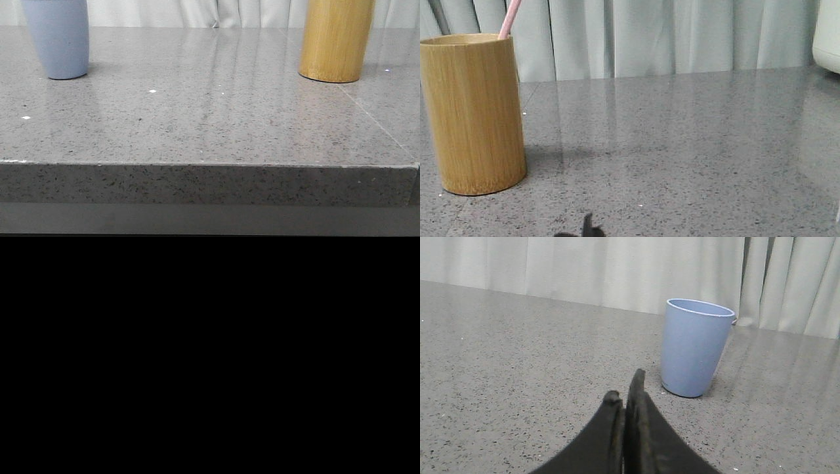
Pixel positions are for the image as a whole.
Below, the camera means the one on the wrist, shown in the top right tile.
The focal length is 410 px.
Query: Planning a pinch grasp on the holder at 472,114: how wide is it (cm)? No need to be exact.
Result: I'd put it at 8 centimeters.
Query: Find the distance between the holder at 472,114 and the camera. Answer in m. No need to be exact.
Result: Somewhere near 0.34 meters.
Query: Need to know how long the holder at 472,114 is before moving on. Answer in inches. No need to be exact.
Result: My estimate is 6 inches.
